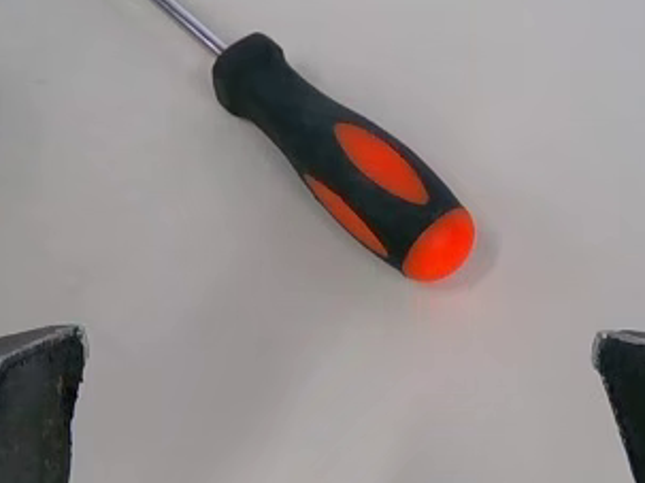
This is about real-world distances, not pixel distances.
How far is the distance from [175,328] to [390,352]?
5.7 centimetres

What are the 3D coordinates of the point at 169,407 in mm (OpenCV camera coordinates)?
(-38, 41, 209)

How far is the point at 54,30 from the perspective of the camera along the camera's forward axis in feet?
0.913

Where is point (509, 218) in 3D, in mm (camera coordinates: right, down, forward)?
(52, -6, 240)

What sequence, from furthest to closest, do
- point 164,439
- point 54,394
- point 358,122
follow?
point 358,122, point 164,439, point 54,394

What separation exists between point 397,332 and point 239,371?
0.138 ft

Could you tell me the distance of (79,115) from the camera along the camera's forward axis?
260 millimetres

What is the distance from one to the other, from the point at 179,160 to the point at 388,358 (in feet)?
0.284

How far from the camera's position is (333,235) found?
0.782ft

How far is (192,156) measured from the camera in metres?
0.252

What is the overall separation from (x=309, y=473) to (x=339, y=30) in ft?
0.475

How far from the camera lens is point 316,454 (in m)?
0.203

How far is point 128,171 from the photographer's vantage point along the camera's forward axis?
0.250 metres

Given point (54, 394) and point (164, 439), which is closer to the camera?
point (54, 394)

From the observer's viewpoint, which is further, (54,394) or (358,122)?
(358,122)

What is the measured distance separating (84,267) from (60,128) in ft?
0.164

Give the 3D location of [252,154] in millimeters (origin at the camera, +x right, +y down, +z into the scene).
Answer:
(-21, -25, 253)

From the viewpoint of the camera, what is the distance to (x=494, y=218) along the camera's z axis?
0.240 metres

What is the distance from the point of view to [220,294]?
0.228 metres

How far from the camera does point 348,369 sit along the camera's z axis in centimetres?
21.6

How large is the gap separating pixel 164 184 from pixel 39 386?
0.550 feet

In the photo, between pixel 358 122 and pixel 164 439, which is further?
pixel 358 122

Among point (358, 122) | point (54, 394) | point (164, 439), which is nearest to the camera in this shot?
point (54, 394)
